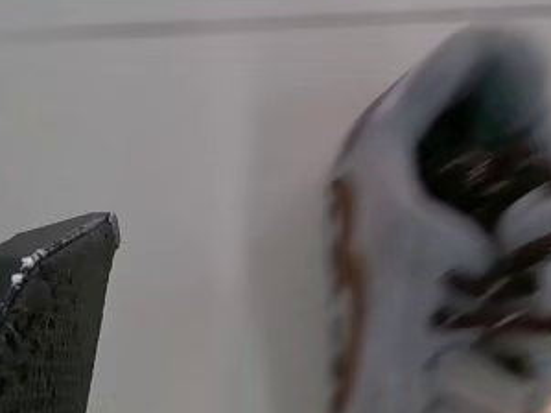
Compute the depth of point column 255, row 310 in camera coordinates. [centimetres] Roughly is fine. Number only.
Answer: 22
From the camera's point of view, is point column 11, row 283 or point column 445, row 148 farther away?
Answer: point column 445, row 148
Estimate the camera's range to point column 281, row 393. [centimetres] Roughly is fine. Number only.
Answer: 20
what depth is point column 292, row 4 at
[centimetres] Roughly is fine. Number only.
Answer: 27
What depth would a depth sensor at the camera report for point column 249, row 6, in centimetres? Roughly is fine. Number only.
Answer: 27
